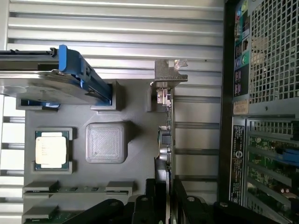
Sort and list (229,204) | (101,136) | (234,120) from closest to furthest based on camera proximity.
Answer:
(229,204) → (101,136) → (234,120)

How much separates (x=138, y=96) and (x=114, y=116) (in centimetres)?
4.6

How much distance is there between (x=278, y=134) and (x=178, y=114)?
0.420ft

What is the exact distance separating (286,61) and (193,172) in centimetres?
18.5

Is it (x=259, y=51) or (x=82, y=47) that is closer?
(x=259, y=51)

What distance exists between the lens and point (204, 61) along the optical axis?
28.2cm

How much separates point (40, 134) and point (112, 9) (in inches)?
8.51

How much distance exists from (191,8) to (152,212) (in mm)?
296

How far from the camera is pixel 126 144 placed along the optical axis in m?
0.134

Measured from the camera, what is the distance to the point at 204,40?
283mm

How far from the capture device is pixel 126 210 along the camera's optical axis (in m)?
0.092

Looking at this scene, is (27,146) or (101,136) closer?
(101,136)

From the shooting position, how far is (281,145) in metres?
0.186

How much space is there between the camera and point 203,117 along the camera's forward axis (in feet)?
0.915

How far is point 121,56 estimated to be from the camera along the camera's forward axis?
0.280m

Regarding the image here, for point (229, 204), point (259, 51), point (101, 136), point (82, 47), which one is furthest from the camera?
point (82, 47)

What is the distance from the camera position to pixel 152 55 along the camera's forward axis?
28.1cm

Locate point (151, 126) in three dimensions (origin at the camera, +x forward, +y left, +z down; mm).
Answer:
(272, -4, 18)

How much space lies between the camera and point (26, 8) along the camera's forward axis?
281 millimetres

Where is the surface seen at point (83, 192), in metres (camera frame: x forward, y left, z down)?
(0.244, 0.087, 0.104)

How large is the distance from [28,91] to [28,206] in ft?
0.629

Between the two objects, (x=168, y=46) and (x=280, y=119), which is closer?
(x=280, y=119)

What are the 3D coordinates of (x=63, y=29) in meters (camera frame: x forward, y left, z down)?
(0.280, 0.132, -0.130)
